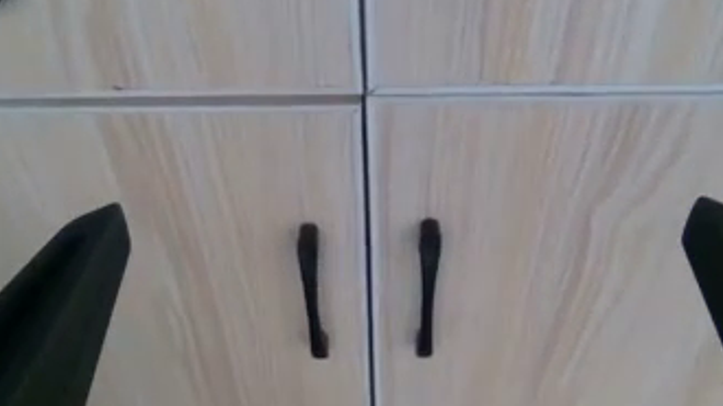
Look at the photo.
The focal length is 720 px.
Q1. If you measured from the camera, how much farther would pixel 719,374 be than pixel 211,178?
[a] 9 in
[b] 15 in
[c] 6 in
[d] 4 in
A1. c

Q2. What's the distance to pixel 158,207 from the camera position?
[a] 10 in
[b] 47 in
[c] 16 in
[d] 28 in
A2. c

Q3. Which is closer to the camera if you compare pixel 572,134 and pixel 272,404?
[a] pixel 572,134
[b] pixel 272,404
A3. a

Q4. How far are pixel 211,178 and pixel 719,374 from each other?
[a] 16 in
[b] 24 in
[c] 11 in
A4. a

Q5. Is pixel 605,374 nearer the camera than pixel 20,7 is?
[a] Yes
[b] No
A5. b

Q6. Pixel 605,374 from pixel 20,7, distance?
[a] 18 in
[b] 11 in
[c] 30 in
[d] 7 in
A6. a

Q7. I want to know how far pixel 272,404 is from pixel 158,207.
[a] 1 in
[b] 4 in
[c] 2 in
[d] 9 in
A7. d

